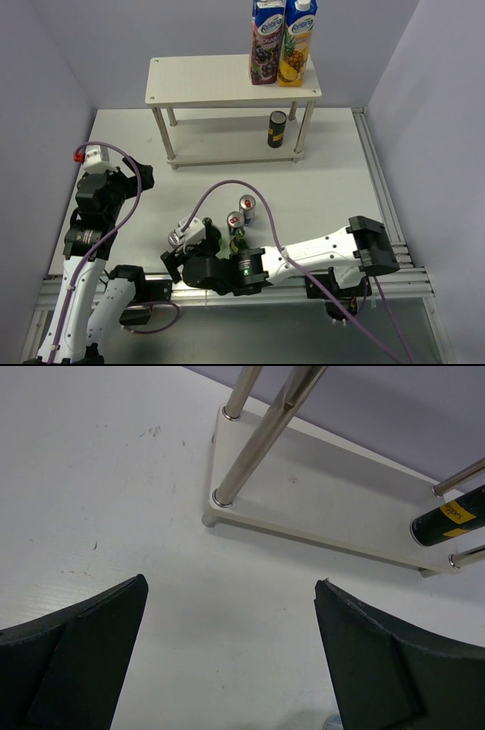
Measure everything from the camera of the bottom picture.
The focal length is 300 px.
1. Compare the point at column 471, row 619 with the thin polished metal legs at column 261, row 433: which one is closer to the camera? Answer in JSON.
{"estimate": "thin polished metal legs at column 261, row 433"}
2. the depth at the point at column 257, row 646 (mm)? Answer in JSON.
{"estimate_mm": 412}
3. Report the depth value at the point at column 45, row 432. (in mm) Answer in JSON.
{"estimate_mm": 403}
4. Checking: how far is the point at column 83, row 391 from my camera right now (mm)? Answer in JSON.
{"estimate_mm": 449}
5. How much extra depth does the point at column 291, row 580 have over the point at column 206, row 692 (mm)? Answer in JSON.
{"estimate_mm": 108}
